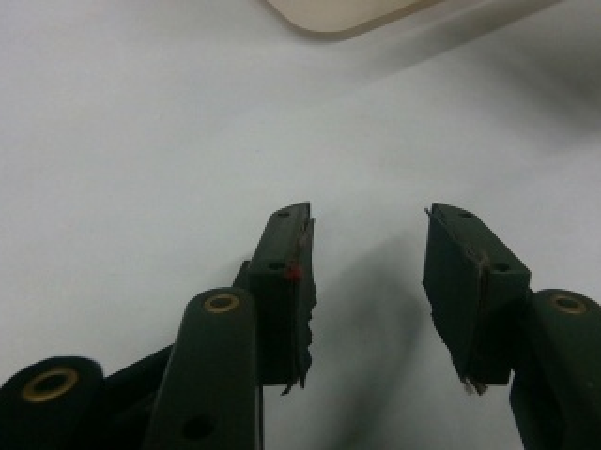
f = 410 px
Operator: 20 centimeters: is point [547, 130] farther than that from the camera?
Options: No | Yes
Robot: No
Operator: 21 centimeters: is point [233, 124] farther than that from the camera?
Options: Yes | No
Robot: No
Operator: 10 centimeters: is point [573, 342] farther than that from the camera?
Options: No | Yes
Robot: No
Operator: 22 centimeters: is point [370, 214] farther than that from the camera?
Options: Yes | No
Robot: No
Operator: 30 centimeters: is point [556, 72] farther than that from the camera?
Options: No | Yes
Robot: No
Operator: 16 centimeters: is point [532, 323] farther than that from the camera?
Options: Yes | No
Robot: No
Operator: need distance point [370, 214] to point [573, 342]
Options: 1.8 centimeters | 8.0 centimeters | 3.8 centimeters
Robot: 8.0 centimeters
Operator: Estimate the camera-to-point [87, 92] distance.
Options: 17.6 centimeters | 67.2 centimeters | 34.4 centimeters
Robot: 17.6 centimeters
